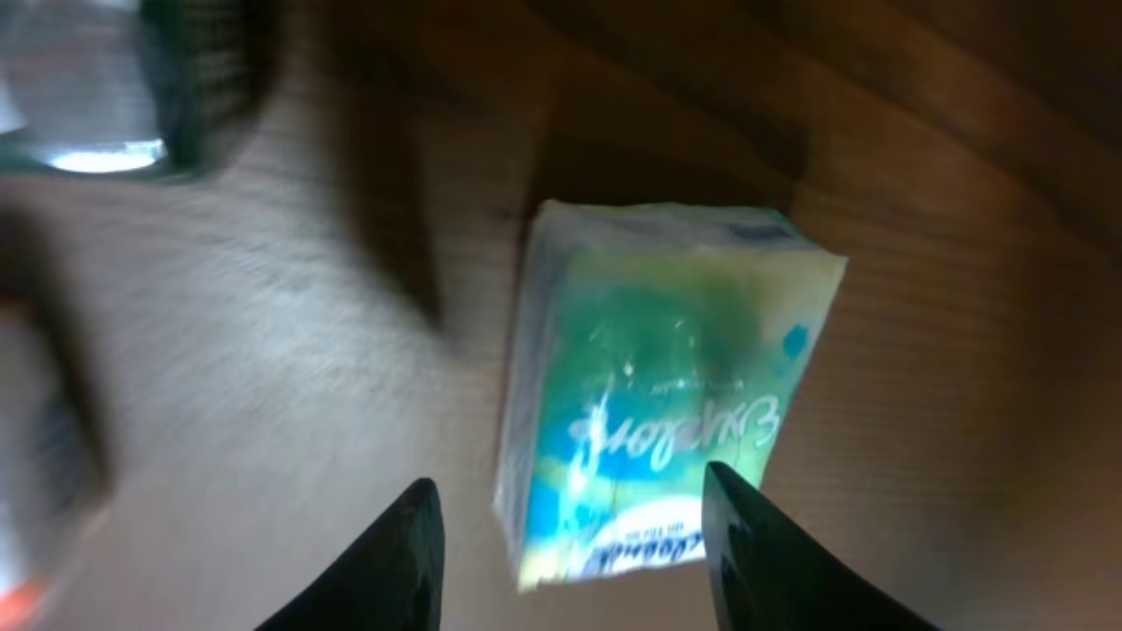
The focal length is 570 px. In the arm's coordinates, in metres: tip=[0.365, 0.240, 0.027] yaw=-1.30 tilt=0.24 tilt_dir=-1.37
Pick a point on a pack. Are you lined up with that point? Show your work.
Pack: pixel (658, 423)
Going straight down, the gripper lands at: (554, 521)
Error right in the image ≈ 0.017 m
Error up in the image ≈ 0.017 m
Image right, in the arm's axes = (cos(yaw), sin(yaw)) = (cos(-1.30), sin(-1.30)) = (0.267, -0.964)
Image up, in the arm's axes = (-sin(yaw), cos(yaw)) = (0.964, 0.267)
Move = error right * image right + error up * image up = 0.017 * (0.267, -0.964) + 0.017 * (0.964, 0.267) = (0.021, -0.012) m
Goal = tip + move = (0.365, 0.240) + (0.021, -0.012) = (0.386, 0.228) m
Length of the move = sqrt(0.021^2 + (-0.012)^2) = 0.024 m
Lined up (within 0.02 m)? 0.024 >= 0.02, so no
